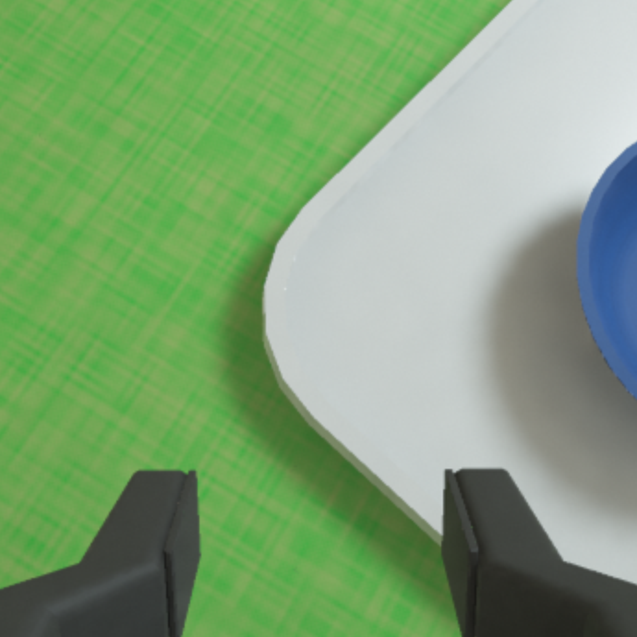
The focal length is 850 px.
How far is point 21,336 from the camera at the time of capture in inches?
8.22

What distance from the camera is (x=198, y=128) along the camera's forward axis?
0.23 metres

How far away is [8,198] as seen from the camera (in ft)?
0.71

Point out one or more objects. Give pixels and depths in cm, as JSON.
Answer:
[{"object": "tray", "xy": [480, 281], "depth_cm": 22.3}]

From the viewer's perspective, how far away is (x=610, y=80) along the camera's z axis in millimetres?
243

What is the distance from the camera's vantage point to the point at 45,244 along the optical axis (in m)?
0.21

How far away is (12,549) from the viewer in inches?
7.73

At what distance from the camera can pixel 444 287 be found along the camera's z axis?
0.22 meters

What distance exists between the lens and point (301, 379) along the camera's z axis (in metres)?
0.20
